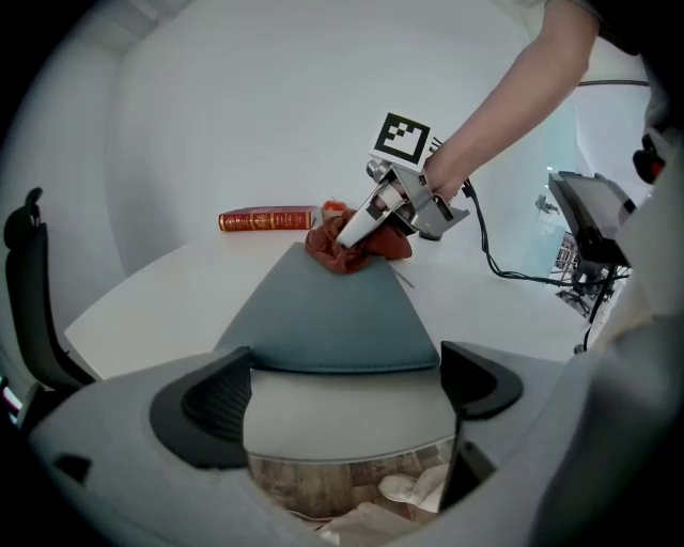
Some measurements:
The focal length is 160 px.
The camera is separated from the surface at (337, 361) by 11.2 centimetres.
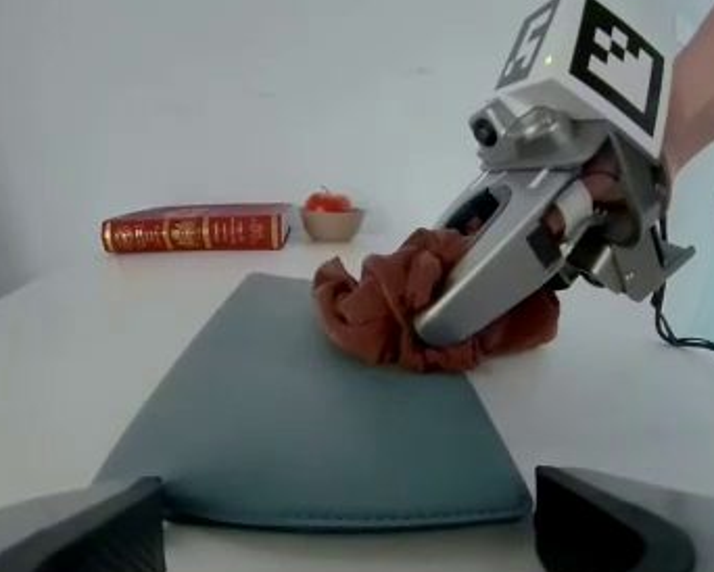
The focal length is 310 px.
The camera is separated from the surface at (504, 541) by 8.4 centimetres.
